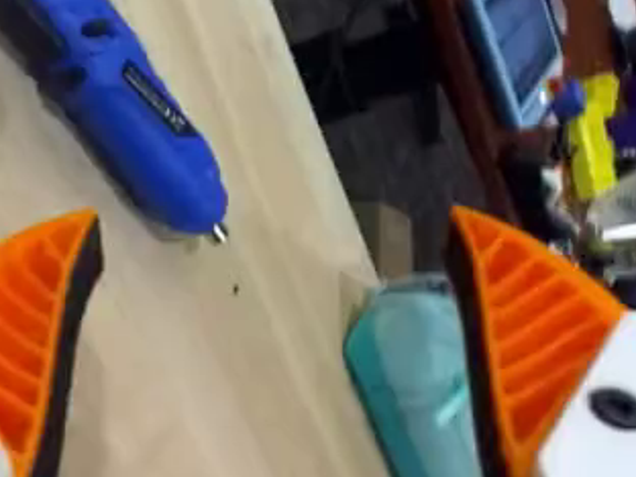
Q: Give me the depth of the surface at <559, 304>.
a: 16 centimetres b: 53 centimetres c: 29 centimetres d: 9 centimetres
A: a: 16 centimetres
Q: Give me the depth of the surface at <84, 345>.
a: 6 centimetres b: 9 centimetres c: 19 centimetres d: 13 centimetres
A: c: 19 centimetres
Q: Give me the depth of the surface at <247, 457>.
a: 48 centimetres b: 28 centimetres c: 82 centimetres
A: b: 28 centimetres
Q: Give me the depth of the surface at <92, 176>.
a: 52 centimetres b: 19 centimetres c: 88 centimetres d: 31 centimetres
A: b: 19 centimetres
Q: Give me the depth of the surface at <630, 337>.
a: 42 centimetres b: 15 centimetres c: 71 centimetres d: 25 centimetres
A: b: 15 centimetres
